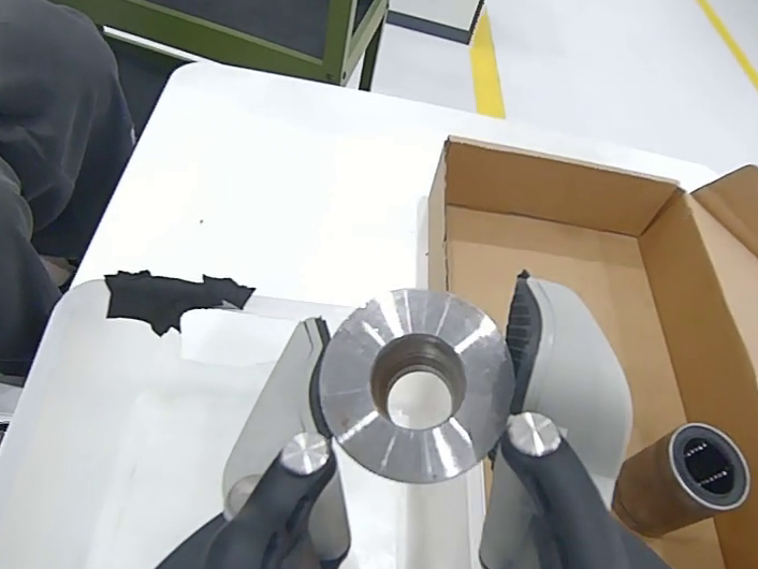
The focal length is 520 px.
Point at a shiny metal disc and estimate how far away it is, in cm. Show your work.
Pixel: (399, 332)
Edges: (320, 369), (509, 402)
Apparent span = √((509 − 320)² + (402 − 369)²) = 192 px
True span ≈ 4.1 cm
Depth = focal length × true span / apparent span = 520 × 4.1 / 192 = 11.1 cm
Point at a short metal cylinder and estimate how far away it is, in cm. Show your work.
Pixel: (686, 478)
Edges: (662, 438), (692, 523)
Apparent span = √((692 − 662)² + (523 − 438)²) = 90 px
True span ≈ 5.2 cm
Depth = focal length × true span / apparent span = 520 × 5.2 / 90 = 30.0 cm
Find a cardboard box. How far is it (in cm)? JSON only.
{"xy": [725, 317], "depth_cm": 37.2}
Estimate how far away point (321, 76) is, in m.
0.77
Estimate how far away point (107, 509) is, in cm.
27.6
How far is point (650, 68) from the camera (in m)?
2.08
